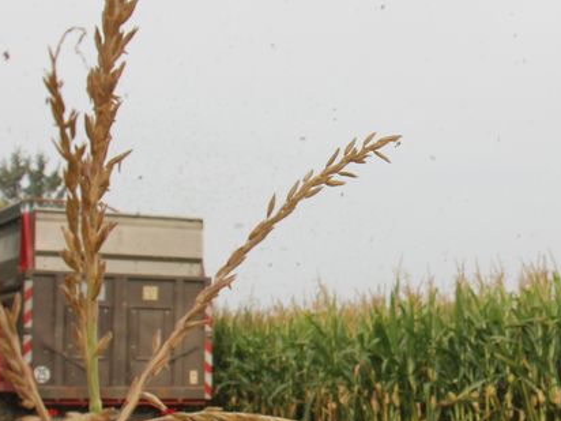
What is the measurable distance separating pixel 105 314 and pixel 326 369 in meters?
2.52

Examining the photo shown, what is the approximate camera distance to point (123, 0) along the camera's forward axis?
123cm

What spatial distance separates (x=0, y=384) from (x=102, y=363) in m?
1.11

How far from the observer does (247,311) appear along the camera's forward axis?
53.2 ft

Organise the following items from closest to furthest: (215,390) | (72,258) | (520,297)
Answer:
1. (72,258)
2. (520,297)
3. (215,390)

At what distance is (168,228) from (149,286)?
756 mm

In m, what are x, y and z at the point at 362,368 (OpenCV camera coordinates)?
(0.84, 1.61, 12.60)

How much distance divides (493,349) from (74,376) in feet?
16.6

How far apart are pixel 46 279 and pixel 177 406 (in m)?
2.32

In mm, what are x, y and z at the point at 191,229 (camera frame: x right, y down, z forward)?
(-1028, 218, 14441)

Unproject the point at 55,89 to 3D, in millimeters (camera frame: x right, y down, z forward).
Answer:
(-224, -121, 1244)

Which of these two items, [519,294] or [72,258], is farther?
[519,294]

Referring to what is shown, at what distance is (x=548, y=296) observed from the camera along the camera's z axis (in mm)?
10847

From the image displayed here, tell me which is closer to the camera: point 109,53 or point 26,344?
point 109,53

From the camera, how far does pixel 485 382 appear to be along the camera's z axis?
35.5 feet

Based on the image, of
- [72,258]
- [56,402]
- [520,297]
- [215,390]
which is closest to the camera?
[72,258]

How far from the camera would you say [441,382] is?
11449 millimetres

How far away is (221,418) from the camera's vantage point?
133cm

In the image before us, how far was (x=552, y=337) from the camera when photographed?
10292 millimetres

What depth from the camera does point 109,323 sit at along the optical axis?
1372 cm

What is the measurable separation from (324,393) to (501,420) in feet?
10.1

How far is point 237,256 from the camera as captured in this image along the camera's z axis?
1401 mm

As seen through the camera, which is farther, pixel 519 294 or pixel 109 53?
pixel 519 294
